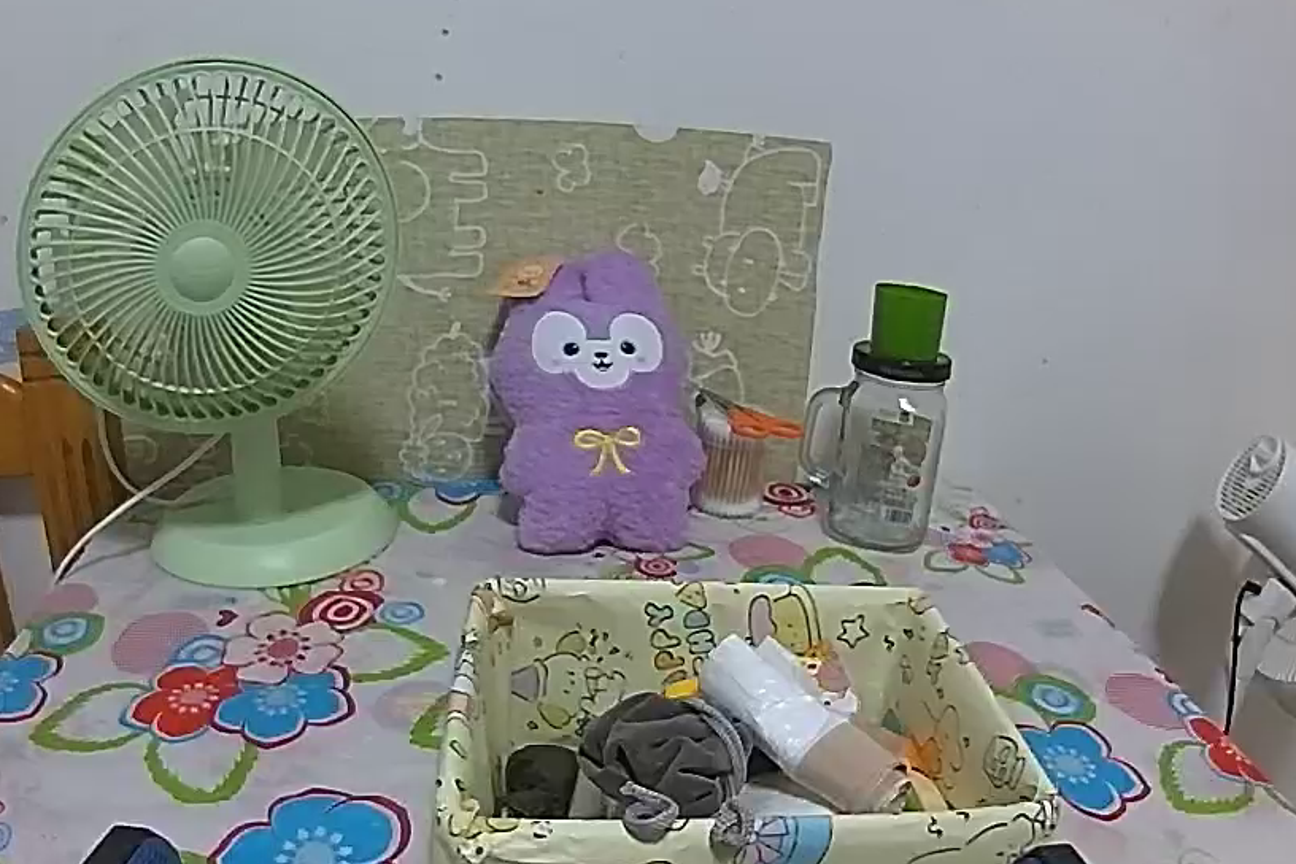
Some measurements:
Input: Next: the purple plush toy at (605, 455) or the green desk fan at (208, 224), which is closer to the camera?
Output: The green desk fan
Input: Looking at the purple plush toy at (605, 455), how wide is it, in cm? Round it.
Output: 12 centimeters
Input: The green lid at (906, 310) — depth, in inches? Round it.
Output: 24 inches
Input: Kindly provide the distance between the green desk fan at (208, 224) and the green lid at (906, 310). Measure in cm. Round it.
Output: 44 centimeters
